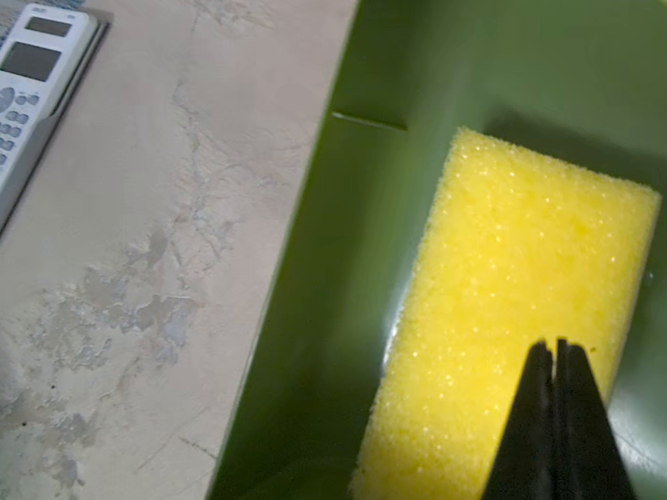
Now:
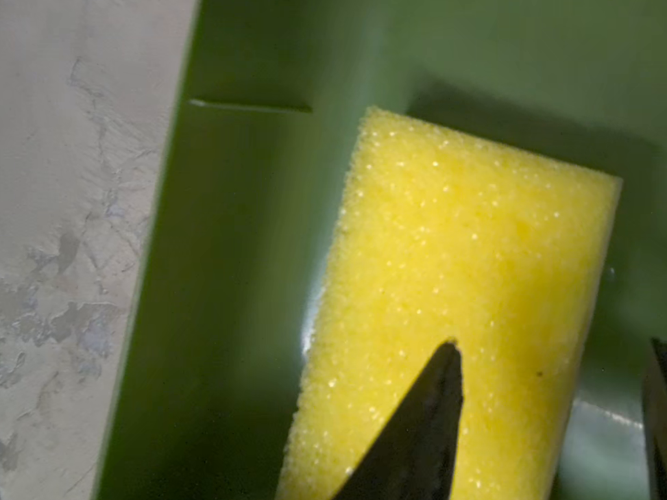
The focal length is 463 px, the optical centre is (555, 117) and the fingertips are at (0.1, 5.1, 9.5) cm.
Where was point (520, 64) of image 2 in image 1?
[579, 99]
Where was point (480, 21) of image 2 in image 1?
[548, 63]
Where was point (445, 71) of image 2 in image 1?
[515, 102]
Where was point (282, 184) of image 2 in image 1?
[381, 187]
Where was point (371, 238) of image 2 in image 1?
[456, 232]
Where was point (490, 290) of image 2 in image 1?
[552, 279]
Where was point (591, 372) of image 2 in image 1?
[630, 356]
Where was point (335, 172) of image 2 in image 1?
[425, 180]
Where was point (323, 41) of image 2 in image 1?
[421, 73]
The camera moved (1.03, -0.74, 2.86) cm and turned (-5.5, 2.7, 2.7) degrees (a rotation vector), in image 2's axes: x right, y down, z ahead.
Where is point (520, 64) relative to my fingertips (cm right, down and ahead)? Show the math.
Same point in image 1: (579, 99)
Lens distortion: small
With the camera's turn undone = (579, 99) rotated by (5.5, -2.7, -2.7) degrees = (555, 54)
Disparity in x = 555 − 520 = 35 px
Pixels from centre = 555 − 555 = 0 px
Depth = (focal length × move right − pixels from centre × move ahead) ÷ disparity = (463 × 1.03 − 0 × 2.86) ÷ 35 = (476.89 − 0) ÷ 35 = 476.89 ÷ 35 = 13.6 cm
Right of the camera ≈ -1.0 cm
Down from the camera ≈ -1.4 cm
Offset = (right, down, depth) − fingertips = (-1.0, -1.4, 13.6) − (0.1, 5.1, 9.5) = (-1.1, -6.5, 4.1) cm
Between the fingers? no
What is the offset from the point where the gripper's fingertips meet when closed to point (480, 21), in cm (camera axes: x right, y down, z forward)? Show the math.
Same point in image 1: (548, 63)
Lens distortion: small
With the camera's turn undone = (548, 63) rotated by (5.5, -2.7, -2.7) degrees = (522, 18)
Disparity in x = 522 − 480 = 42 px
Pixels from centre = 522 − 555 = -33 px
Depth = (focal length × move right − pixels from centre × move ahead) ÷ disparity = (463 × 1.03 − (-33) × 2.86) ÷ 42 = (476.89 − (-94.38)) ÷ 42 = 571.27 ÷ 42 = 13.6 cm
Right of the camera ≈ -2.2 cm
Down from the camera ≈ -2.6 cm
Offset = (right, down, depth) − fingertips = (-2.2, -2.6, 13.6) − (0.1, 5.1, 9.5) = (-2.3, -7.7, 4.1) cm
Between the fingers? no
